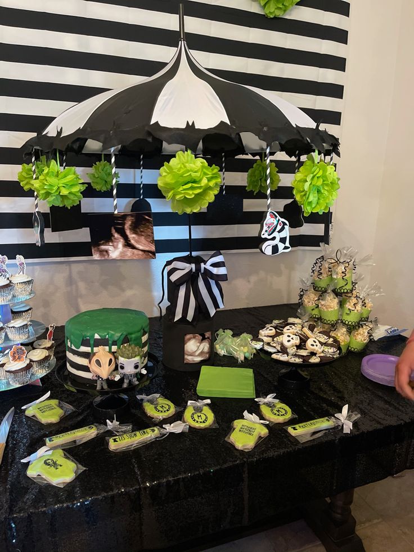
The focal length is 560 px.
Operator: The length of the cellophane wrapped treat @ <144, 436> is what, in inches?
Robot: 8.3
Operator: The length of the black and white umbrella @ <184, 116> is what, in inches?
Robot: 33.3
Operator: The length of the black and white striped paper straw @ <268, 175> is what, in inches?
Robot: 7.3
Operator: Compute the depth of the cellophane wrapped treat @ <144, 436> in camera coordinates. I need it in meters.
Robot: 1.420
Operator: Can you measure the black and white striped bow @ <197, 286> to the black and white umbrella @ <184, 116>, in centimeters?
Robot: 51.3
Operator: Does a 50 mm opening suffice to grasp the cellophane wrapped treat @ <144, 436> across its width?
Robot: yes
